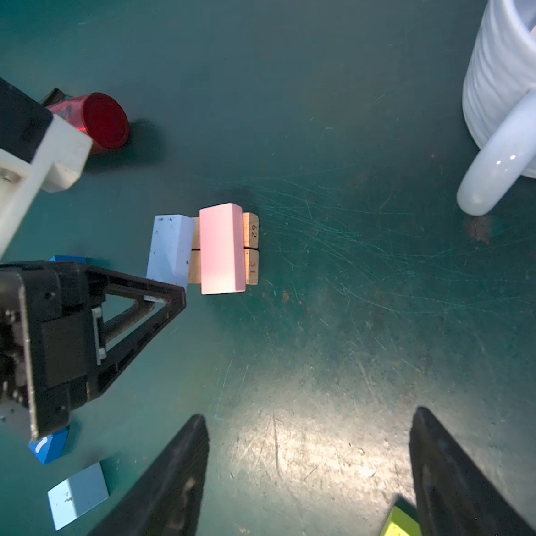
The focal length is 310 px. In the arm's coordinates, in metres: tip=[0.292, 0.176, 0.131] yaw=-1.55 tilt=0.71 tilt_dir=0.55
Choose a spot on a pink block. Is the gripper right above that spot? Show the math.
Pink block: at (222, 256)
Spot straight below the gripper: (369, 359)
Error right in the image ≈ -0.097 m
Error up in the image ≈ 0.065 m
Image right, in the arm's axes = (cos(yaw), sin(yaw)) = (cos(-1.55), sin(-1.55)) = (0.021, -1.000)
Image up, in the arm's axes = (-sin(yaw), cos(yaw)) = (1.000, 0.021)
Move = error right * image right + error up * image up = -0.097 * (0.021, -1.000) + 0.065 * (1.000, 0.021) = (0.063, 0.098) m
Goal = tip + move = (0.292, 0.176) + (0.063, 0.098) = (0.355, 0.274) m
Length of the move = sqrt(0.063^2 + 0.098^2) = 0.117 m
Lined up (within 0.02 m)? 0.117 >= 0.02, so no
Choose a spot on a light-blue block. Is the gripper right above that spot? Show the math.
Light-blue block: at (81, 491)
Spot straight below the gripper: (369, 359)
Error right in the image ≈ -0.246 m
Error up in the image ≈ -0.116 m
Image right, in the arm's axes = (cos(yaw), sin(yaw)) = (cos(-1.55), sin(-1.55)) = (0.021, -1.000)
Image up, in the arm's axes = (-sin(yaw), cos(yaw)) = (1.000, 0.021)
Move = error right * image right + error up * image up = -0.246 * (0.021, -1.000) + (-0.116) * (1.000, 0.021) = (-0.121, 0.244) m
Goal = tip + move = (0.292, 0.176) + (-0.121, 0.244) = (0.171, 0.420) m
Length of the move = sqrt((-0.121)^2 + 0.244^2) = 0.272 m
Lined up (within 0.02 m)? 0.272 >= 0.02, so no
